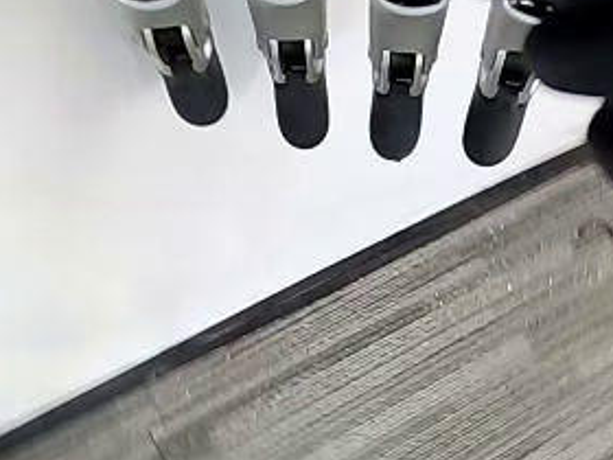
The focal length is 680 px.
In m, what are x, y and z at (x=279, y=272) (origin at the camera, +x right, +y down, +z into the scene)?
(-0.022, 0.035, 0.555)

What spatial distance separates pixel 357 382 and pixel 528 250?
0.226 meters

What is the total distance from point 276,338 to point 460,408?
188 mm

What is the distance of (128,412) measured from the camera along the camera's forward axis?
22.58 inches

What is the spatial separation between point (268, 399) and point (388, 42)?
47.9cm

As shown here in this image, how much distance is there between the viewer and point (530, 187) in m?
0.706

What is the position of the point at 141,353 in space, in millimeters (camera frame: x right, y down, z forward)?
(-140, 106, 579)

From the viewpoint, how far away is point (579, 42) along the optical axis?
2.85 inches

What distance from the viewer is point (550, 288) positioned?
67.9 cm

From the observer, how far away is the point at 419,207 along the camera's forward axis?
0.594 metres

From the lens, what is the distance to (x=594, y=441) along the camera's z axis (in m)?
0.642

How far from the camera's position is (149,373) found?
1.921 ft

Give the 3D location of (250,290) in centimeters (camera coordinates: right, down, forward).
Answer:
(-4.8, 5.2, 58.5)

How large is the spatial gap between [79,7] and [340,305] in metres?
0.474

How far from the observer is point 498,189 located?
27.44 inches

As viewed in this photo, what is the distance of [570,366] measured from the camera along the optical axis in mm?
659

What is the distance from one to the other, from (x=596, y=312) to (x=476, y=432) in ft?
0.605
